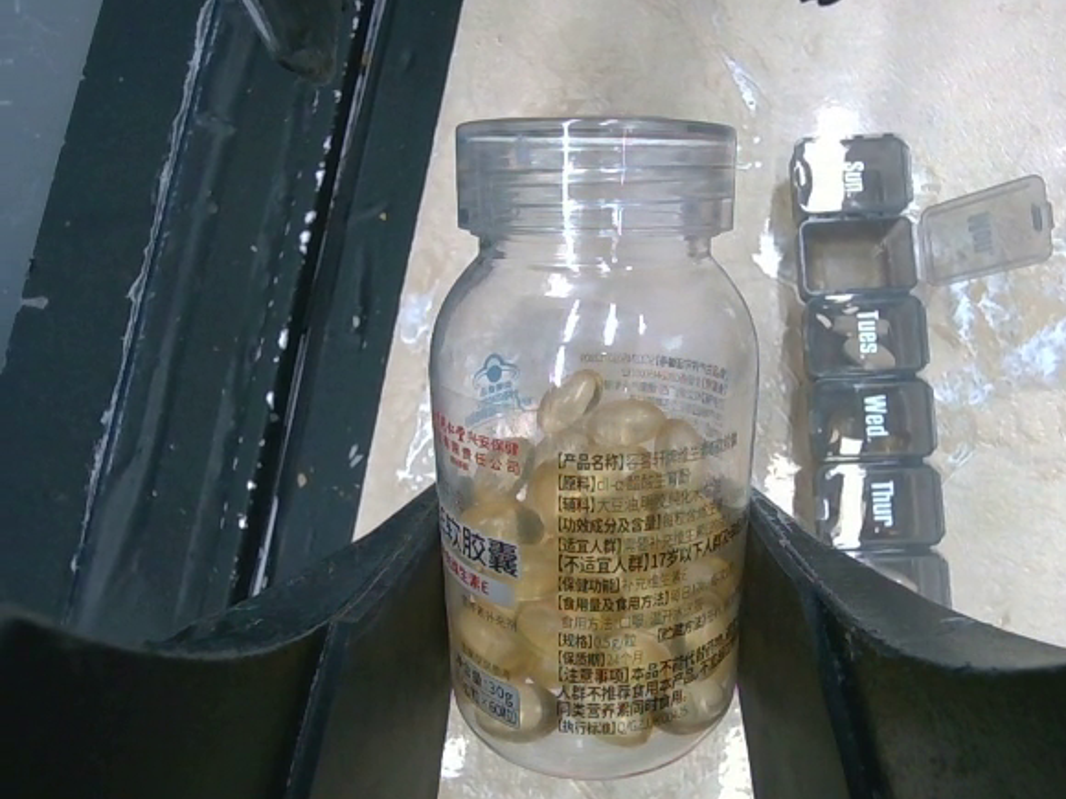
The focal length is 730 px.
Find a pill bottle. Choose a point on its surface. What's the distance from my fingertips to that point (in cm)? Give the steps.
Where the fingertips would meet: pixel (595, 495), depth ≈ 14.9 cm
Pill bottle: pixel (594, 364), depth ≈ 9.5 cm
Ahead = object depth - fingertip depth = 9.5 - 14.9 = -5.4 cm
Right of the fingertips ≈ 0.0 cm
Down from the fingertips ≈ -2.4 cm
Straight-line distance = sqrt(ahead^2 + right^2 + down^2) = sqrt((-5.4)^2 + 0.0^2 + (-2.4)^2) = 5.9 cm
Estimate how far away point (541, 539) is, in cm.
9.9
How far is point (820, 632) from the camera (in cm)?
8.6
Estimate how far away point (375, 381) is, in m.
0.290
